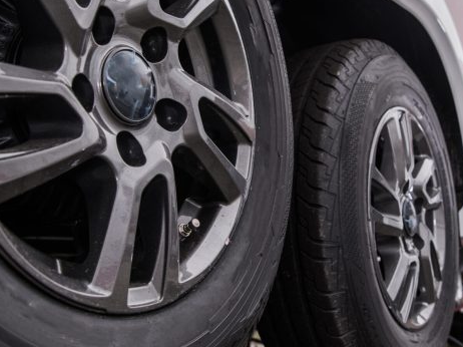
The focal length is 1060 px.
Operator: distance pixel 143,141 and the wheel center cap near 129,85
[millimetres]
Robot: 52 mm
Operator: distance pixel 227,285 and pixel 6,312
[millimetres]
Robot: 227 mm
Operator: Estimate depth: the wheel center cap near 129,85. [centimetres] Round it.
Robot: 94 cm
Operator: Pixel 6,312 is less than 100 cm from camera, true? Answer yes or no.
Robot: yes
